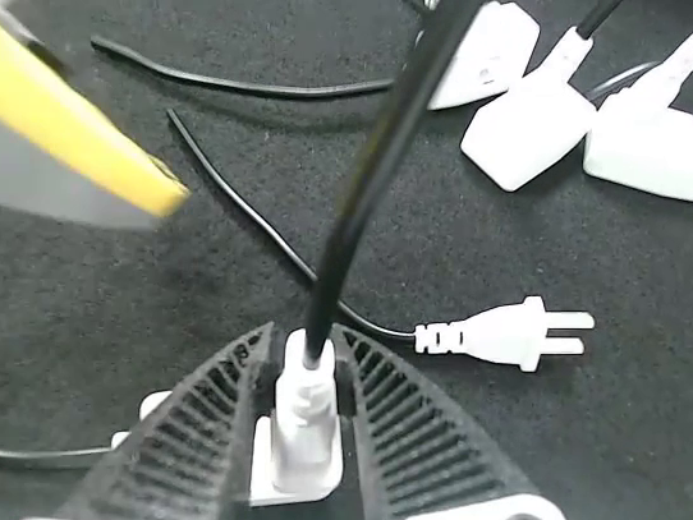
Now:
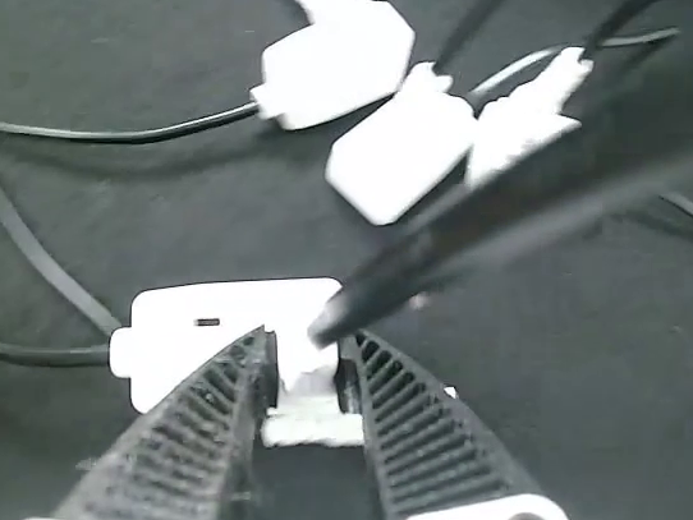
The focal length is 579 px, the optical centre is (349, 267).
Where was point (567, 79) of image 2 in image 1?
[689, 61]
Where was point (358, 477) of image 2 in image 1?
[486, 395]
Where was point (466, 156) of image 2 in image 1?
[582, 141]
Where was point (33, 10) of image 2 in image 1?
[218, 1]
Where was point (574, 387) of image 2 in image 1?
[688, 348]
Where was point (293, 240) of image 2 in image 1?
[428, 196]
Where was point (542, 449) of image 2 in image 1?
[659, 397]
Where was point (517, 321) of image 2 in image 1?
[632, 286]
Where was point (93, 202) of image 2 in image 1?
[261, 147]
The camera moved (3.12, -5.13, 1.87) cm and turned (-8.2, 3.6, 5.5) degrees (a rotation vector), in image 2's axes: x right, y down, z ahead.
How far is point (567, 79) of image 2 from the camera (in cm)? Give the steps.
Match in image 1: (689, 61)
Lens distortion: small
Without the rotation = (689, 61) rotated by (8.2, -3.6, -5.5) degrees = (637, -61)
Shift in y = -61 − 79 = -140 px
Pixels from centre = -61 − 267 = -328 px
Depth = (focal length × move down − pixels from centre × move ahead) ÷ shift = (579 × (-5.13) − (-328) × 1.87) ÷ (-140) = (-2970.27 − (-613.36)) ÷ (-140) = -2356.91 ÷ (-140) = 16.8 cm
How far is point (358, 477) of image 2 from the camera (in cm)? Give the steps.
Match in image 1: (486, 395)
Lens distortion: small
Without the rotation = (486, 395) rotated by (8.2, -3.6, -5.5) degrees = (453, 298)
Shift in y = 298 − 477 = -179 px
Pixels from centre = 298 − 267 = 31 px
Depth = (focal length × move down − pixels from centre × move ahead) ÷ shift = (579 × (-5.13) − 31 × 1.87) ÷ (-179) = (-2970.27 − 57.97) ÷ (-179) = -3028.24 ÷ (-179) = 16.9 cm
